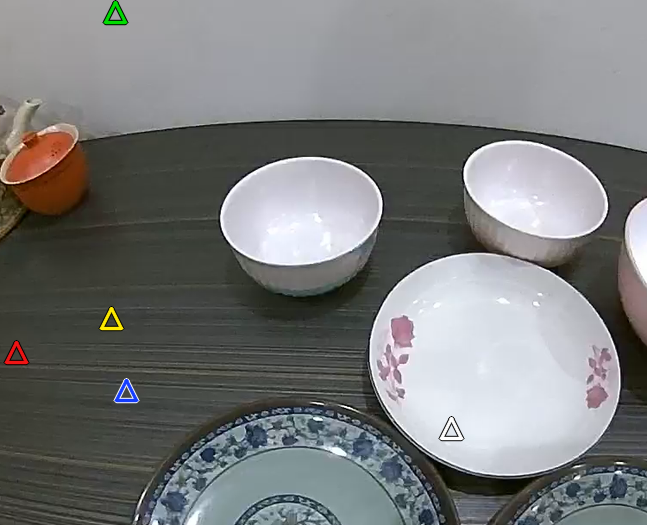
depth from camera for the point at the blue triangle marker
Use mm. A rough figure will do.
355mm
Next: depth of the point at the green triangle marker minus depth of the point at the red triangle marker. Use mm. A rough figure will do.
112mm
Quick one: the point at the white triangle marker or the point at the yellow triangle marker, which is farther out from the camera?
the point at the yellow triangle marker
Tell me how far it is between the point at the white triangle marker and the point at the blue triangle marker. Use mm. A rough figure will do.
227mm
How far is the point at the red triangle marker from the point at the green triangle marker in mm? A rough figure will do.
359mm
